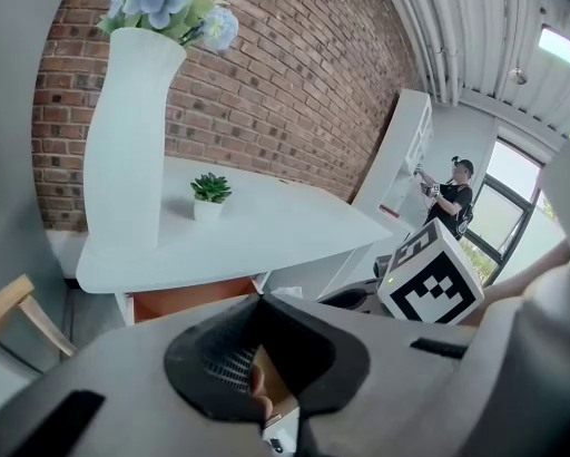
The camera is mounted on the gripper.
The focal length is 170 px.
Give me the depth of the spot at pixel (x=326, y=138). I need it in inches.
40.4 inches.

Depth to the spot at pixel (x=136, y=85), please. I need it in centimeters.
7.8 centimeters.

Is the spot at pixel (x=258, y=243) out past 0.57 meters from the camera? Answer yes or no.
No.

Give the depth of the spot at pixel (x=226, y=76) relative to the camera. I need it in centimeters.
48.7 centimeters.

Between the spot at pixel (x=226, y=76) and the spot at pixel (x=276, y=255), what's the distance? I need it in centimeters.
70.4 centimeters.

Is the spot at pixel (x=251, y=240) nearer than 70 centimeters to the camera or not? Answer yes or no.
Yes.

